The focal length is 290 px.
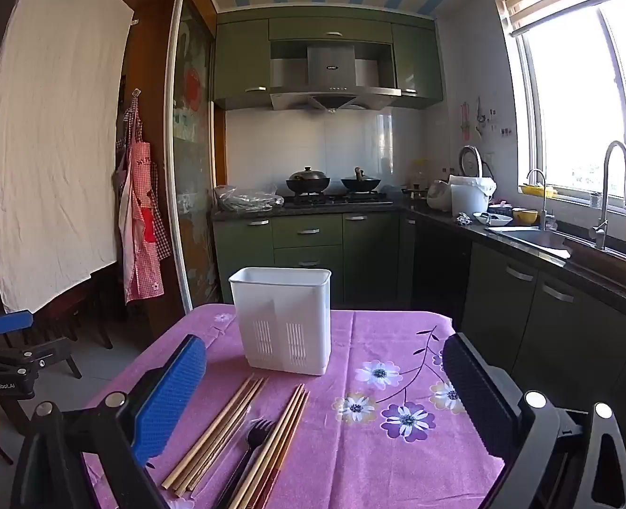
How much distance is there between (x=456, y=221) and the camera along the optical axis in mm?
1211

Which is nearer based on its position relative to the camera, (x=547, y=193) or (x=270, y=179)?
(x=547, y=193)

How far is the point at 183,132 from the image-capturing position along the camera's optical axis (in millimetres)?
1400

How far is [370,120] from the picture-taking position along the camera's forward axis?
2.279m

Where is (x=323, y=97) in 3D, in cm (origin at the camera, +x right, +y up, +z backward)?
(6.8, 115.3, -191.4)

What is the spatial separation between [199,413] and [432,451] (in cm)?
31.1

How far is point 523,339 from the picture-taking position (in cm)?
74.4

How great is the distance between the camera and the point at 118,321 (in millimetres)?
1984

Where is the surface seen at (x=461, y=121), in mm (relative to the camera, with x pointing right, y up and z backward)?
(1100, 1000, -1803)

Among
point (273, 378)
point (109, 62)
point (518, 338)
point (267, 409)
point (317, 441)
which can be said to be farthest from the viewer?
point (109, 62)

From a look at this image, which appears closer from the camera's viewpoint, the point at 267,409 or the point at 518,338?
the point at 267,409

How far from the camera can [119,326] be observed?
190.7 cm

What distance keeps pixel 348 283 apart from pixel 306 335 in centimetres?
167.7

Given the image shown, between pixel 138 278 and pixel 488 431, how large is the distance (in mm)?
1468

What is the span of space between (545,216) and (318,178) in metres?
1.480

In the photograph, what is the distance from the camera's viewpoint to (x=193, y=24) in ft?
4.133

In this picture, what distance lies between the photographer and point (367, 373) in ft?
1.387
